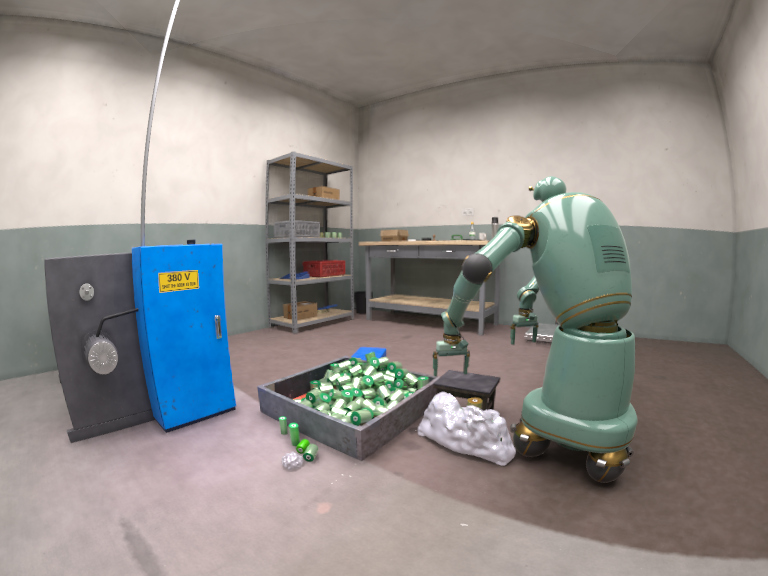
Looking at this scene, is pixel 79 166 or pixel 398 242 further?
pixel 398 242

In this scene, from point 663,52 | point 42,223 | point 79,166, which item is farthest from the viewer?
point 663,52

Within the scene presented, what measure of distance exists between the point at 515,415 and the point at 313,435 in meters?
0.983

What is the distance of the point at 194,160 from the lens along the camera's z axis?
2.681m

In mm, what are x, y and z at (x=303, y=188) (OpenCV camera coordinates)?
(-939, -1160, 3819)

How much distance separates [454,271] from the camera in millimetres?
3913

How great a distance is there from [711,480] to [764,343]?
5.930 feet

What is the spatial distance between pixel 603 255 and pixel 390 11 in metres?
2.676

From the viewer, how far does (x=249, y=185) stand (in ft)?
10.559

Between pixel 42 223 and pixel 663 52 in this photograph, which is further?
pixel 663 52

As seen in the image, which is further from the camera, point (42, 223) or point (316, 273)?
point (316, 273)

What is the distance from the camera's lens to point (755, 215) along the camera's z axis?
159.6cm

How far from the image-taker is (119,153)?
2083mm

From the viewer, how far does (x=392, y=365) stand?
1.846 metres

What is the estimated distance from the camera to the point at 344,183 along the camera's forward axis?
4383mm

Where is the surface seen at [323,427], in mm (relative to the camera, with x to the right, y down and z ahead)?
(-252, 580, 1335)

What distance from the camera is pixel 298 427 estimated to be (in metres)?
1.438

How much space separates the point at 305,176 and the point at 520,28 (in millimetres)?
2837

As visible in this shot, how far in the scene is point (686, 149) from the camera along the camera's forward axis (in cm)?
224.0

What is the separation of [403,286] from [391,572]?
374.5 cm

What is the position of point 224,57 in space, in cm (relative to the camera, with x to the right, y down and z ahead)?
(-163.8, -236.7, 270.8)

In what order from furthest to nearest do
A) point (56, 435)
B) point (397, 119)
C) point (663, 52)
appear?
point (397, 119), point (663, 52), point (56, 435)

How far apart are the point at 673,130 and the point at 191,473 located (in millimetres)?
4434
